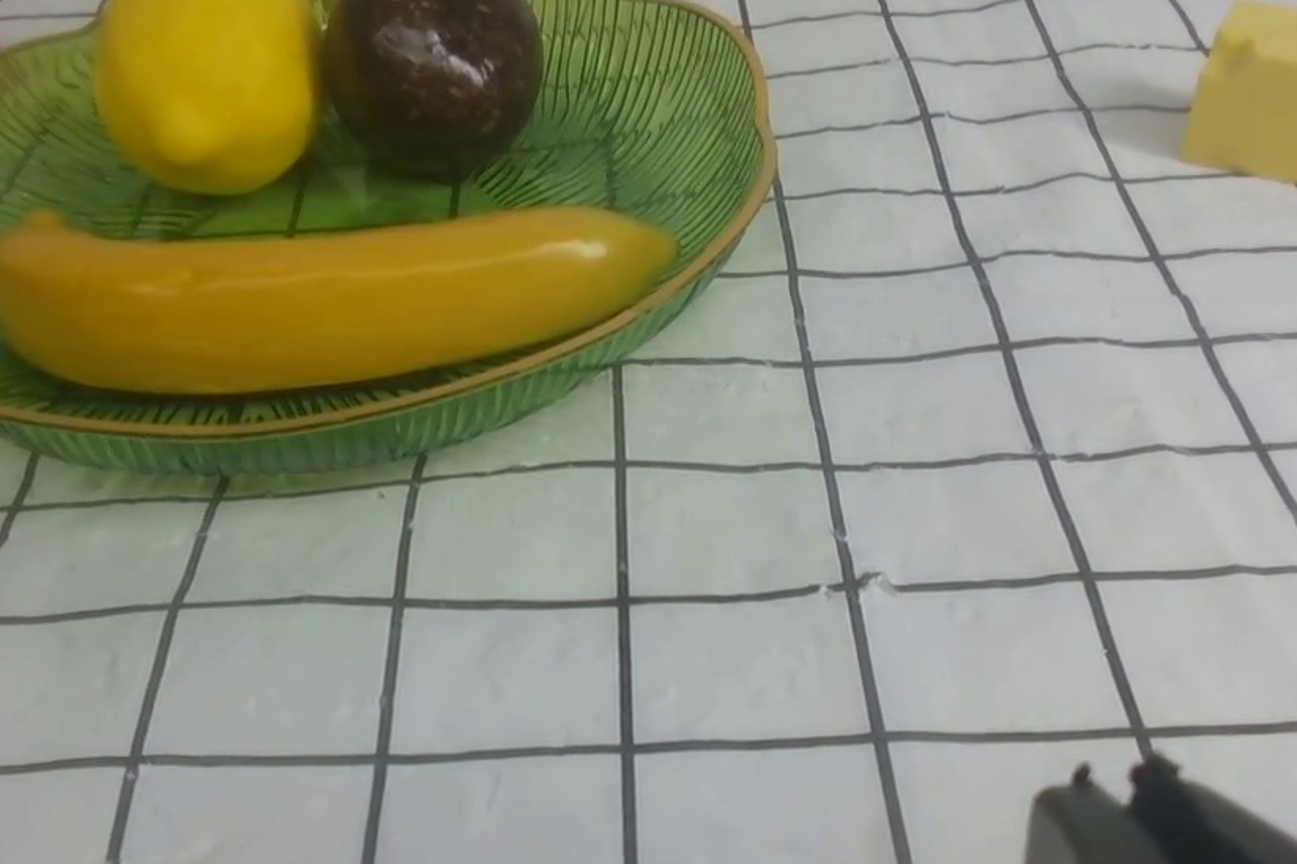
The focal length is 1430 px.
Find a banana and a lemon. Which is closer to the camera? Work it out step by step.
Banana: pixel (254, 312), depth ≈ 33.7 cm
Lemon: pixel (205, 29), depth ≈ 38.0 cm
Depths: 33.7 < 38.0
Closer: banana
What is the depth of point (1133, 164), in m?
0.416
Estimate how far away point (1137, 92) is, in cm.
44.8
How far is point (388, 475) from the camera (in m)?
0.342
